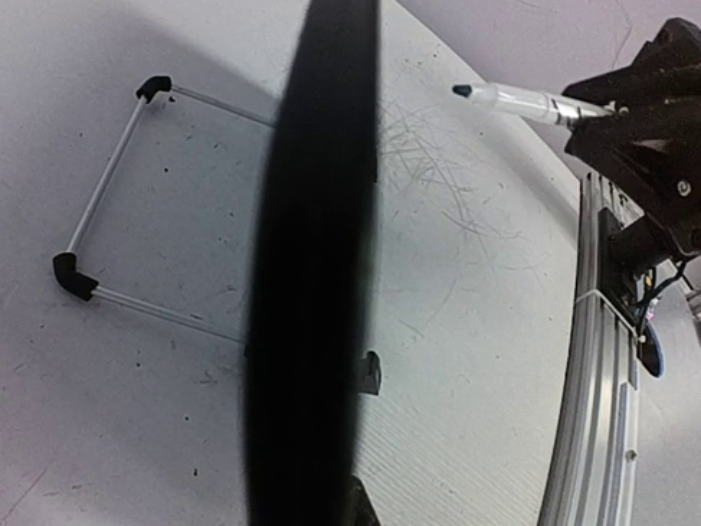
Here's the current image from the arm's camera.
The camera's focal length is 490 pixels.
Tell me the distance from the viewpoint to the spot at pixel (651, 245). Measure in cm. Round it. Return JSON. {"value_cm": 51}
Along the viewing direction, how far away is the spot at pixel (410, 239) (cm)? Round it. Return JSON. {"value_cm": 36}
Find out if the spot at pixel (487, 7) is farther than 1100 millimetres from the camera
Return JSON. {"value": false}
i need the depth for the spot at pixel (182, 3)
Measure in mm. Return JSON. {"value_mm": 358}
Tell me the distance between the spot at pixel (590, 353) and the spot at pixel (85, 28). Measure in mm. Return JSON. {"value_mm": 502}
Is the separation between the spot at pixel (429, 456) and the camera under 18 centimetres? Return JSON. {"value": false}
